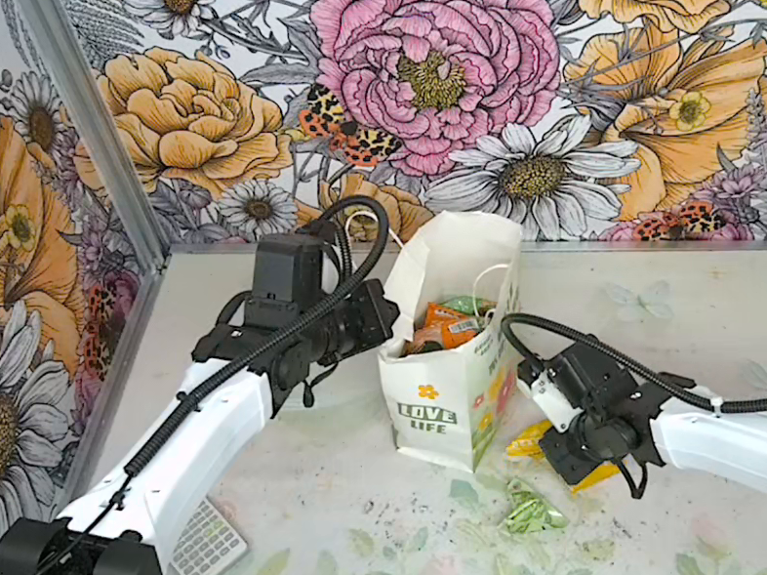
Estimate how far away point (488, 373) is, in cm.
85.8
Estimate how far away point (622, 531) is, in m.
0.925
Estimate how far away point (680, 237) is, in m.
1.279
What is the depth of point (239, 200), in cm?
120.7
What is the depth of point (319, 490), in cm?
95.7
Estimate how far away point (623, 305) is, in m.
1.166
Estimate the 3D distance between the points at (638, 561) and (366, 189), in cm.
68.7
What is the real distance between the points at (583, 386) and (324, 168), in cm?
61.2
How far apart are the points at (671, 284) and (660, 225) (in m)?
0.117
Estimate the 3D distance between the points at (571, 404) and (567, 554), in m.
0.237
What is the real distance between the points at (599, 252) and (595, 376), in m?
0.557
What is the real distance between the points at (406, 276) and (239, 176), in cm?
44.1
